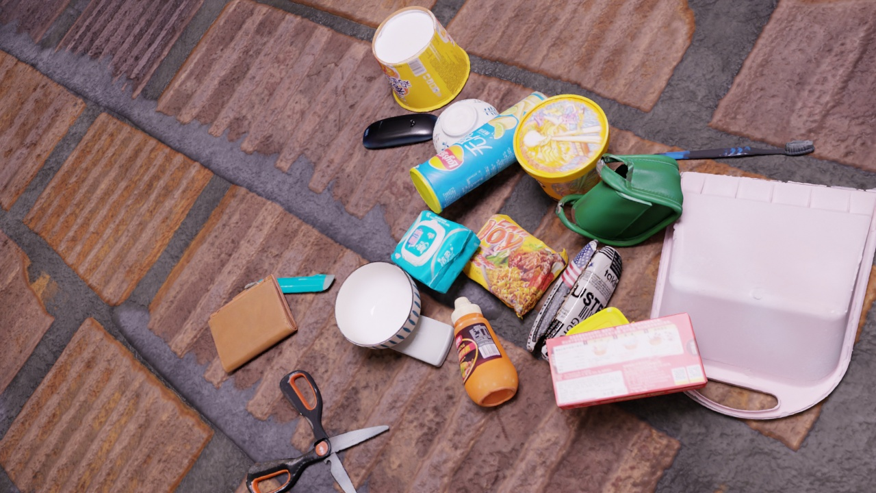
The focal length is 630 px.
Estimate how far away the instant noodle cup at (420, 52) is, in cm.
99.1
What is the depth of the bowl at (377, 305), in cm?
84.4
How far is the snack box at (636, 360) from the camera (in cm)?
66.5
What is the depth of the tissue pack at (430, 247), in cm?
85.5
